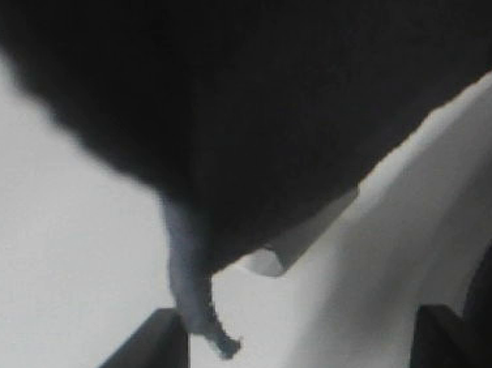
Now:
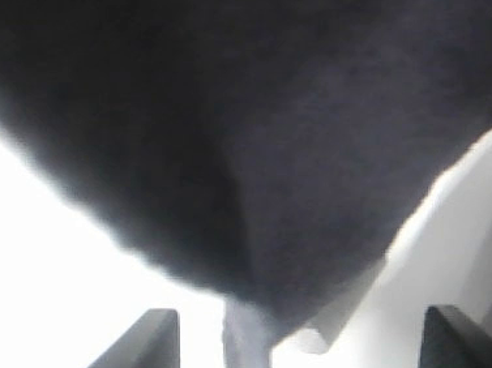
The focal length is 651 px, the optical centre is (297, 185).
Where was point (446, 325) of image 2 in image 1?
on the gripper
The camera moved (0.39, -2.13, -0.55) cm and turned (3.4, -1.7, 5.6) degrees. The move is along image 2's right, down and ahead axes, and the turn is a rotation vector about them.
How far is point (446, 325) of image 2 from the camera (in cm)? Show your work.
Match in image 1: it moves with the camera, so can't triangulate
Estimated depth ≈ 10.8 cm
